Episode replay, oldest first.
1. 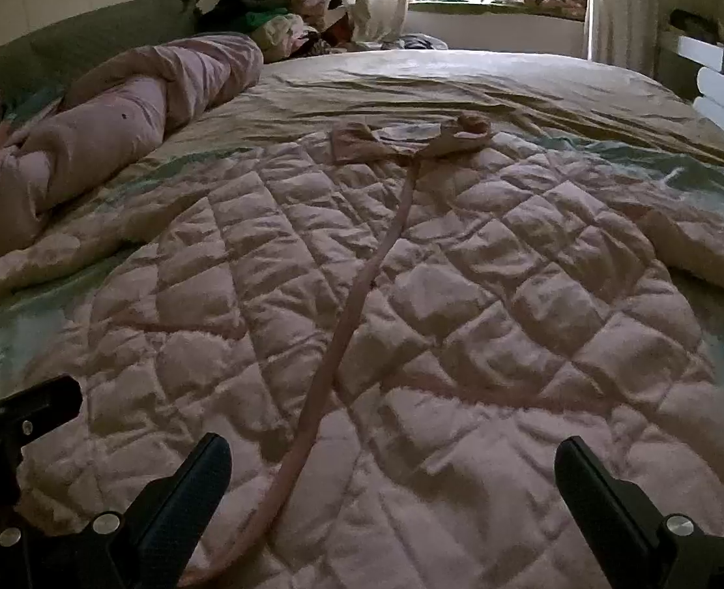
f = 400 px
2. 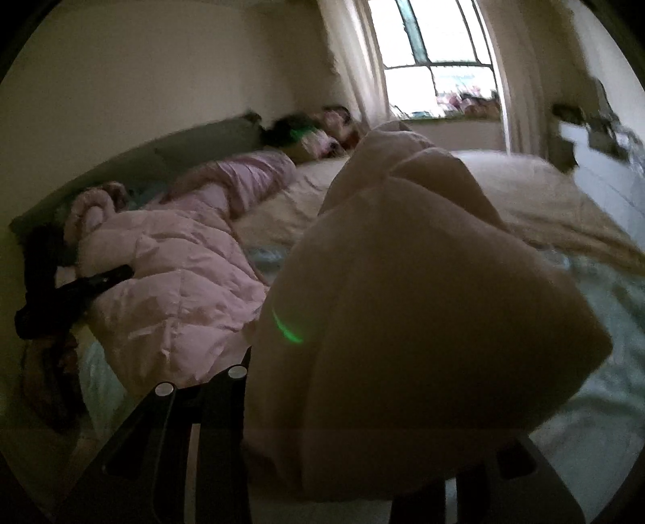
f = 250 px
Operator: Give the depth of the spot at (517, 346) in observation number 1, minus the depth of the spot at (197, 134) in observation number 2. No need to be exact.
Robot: -51 inches.
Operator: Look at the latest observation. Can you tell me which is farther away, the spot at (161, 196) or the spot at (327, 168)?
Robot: The spot at (327, 168).
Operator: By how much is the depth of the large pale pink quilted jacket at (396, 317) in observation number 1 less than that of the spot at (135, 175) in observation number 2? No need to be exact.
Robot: 34 inches.
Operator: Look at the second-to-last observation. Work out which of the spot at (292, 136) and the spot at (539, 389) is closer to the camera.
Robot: The spot at (539, 389).
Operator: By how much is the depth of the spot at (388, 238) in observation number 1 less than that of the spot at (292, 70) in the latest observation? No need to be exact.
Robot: 78 inches.
